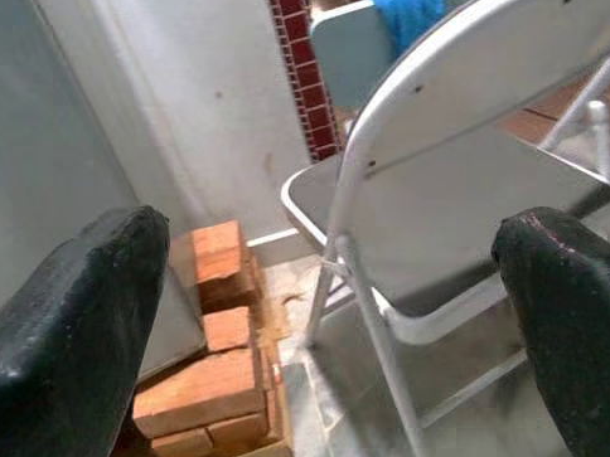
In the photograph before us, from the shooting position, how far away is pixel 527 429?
0.869m

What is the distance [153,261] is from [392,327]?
1.789 feet

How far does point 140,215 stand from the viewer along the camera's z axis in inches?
3.55

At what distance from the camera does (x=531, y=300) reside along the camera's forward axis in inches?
3.54

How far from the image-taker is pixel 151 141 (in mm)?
1033

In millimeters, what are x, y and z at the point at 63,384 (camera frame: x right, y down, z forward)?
(-29, 19, 62)

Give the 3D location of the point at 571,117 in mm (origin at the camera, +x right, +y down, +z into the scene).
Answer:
(376, -157, 714)

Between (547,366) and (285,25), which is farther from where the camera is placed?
(285,25)

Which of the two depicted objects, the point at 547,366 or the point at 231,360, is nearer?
the point at 547,366

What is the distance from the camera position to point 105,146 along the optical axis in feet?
2.141

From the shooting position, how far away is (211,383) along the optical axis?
85.9 centimetres

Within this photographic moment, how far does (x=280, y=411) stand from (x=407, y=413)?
0.326 m

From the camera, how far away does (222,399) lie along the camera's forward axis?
2.757ft

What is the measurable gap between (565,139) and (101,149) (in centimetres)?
68.6

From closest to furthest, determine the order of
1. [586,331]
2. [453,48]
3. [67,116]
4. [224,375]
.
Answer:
[586,331]
[453,48]
[67,116]
[224,375]

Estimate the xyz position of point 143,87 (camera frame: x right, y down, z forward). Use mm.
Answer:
(-324, -281, 988)

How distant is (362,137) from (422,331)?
27.6 centimetres

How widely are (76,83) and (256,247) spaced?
0.717 metres

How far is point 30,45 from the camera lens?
55.2 centimetres

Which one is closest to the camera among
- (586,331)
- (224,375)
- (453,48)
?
(586,331)

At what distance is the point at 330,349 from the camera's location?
1087 millimetres

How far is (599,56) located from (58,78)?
59.3 cm

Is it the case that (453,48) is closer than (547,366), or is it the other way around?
(547,366)
